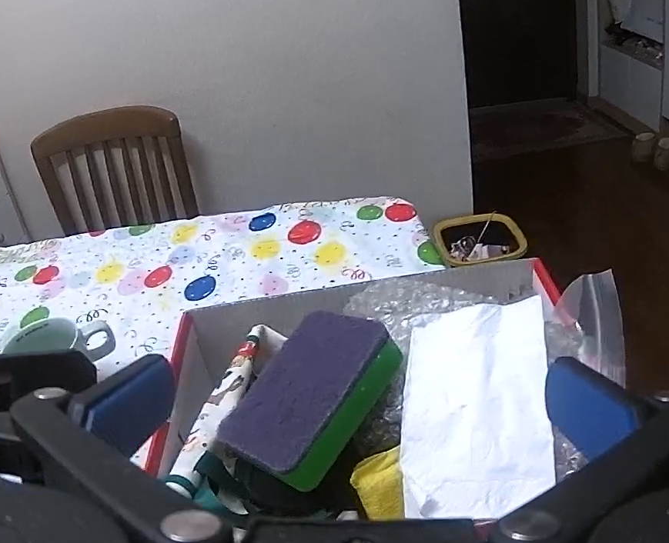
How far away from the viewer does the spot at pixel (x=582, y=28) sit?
I'd estimate 2.670 meters.

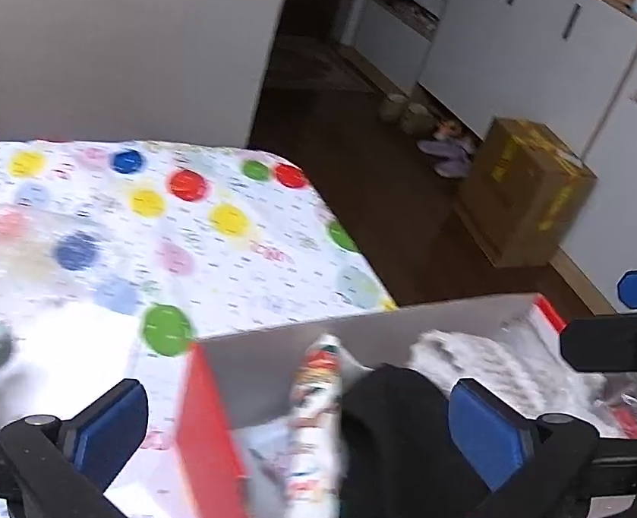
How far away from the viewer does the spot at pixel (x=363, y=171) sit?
I'd estimate 2.163 meters.

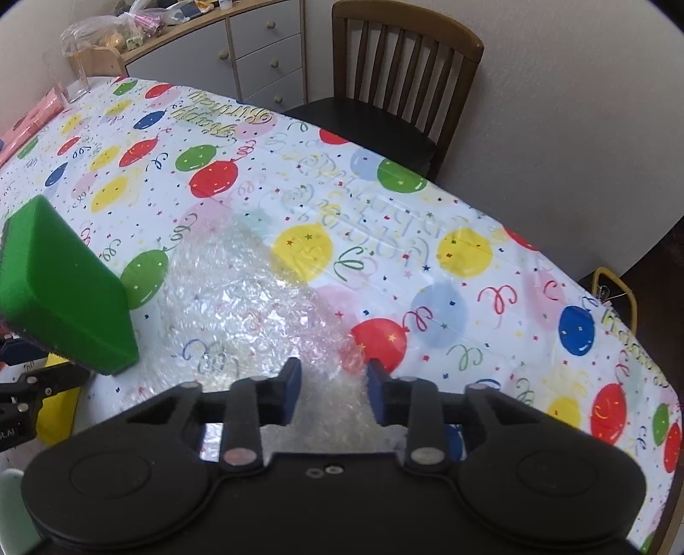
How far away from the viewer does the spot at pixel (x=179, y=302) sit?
I'd estimate 0.192 meters.

